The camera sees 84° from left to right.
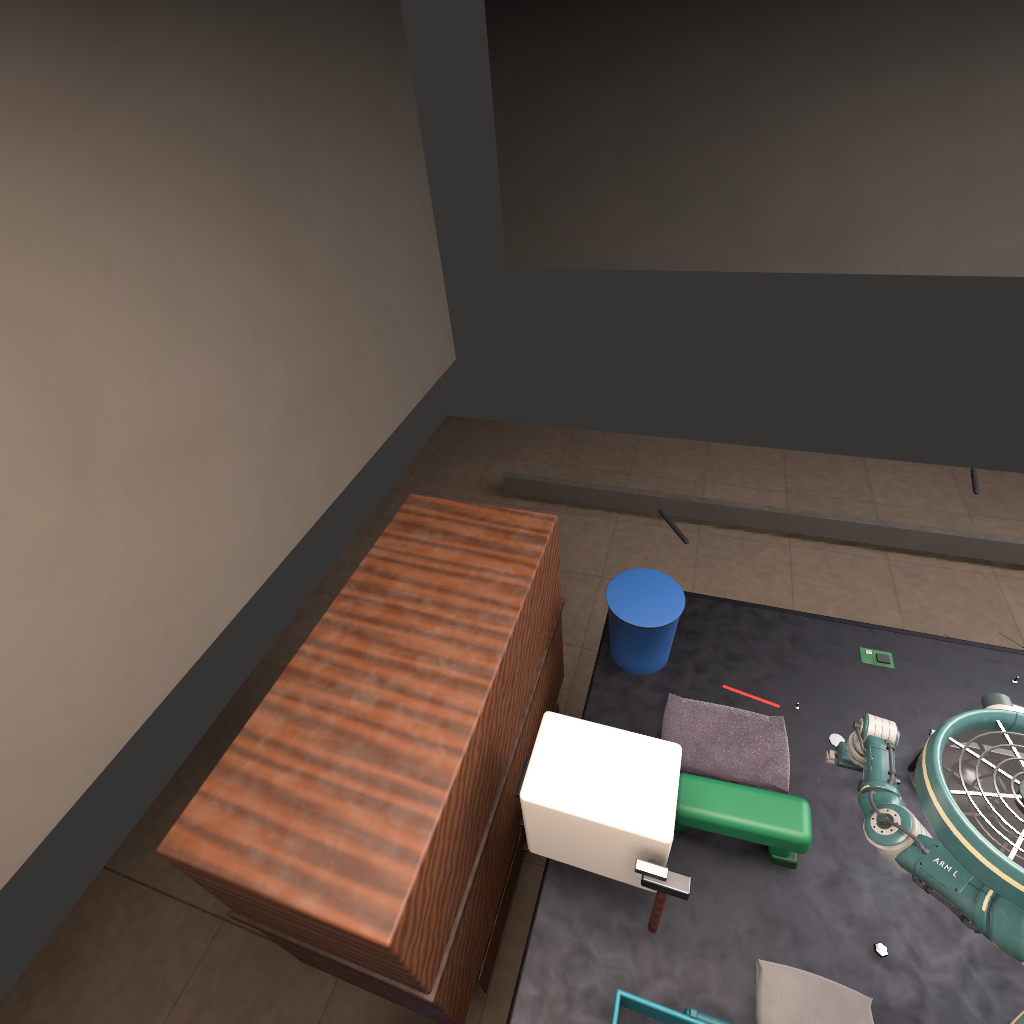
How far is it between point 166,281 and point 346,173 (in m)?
0.77

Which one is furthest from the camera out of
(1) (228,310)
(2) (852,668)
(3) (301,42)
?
(2) (852,668)

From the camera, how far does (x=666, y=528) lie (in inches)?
135.82

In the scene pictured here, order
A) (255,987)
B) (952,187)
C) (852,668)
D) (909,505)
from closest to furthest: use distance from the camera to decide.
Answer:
(852,668), (255,987), (952,187), (909,505)

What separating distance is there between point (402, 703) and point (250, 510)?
68.3 cm

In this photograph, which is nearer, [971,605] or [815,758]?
[815,758]

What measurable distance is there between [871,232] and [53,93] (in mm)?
3339

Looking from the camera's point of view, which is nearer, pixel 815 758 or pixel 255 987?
pixel 815 758

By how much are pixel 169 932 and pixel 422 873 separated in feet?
5.71

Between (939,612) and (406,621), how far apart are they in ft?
9.19

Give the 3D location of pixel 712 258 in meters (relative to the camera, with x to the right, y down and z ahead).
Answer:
(1.138, -1.439, 3.190)

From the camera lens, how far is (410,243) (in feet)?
6.88

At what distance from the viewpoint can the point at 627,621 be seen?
5.290 feet

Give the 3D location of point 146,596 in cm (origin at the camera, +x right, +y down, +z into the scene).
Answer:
(-81.1, 18.8, 124.7)

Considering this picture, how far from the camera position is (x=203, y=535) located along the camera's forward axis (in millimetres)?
1373

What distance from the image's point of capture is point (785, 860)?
1.32 metres

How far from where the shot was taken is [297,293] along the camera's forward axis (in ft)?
5.13

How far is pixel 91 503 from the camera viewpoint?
110.2cm

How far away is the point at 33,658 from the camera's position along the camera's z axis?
104.0 centimetres

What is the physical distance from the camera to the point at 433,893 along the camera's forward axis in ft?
3.55

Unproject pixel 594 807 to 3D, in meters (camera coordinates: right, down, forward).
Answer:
(0.160, 0.572, 1.088)

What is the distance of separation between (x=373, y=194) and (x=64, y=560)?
1421 mm

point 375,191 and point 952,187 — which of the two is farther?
point 952,187
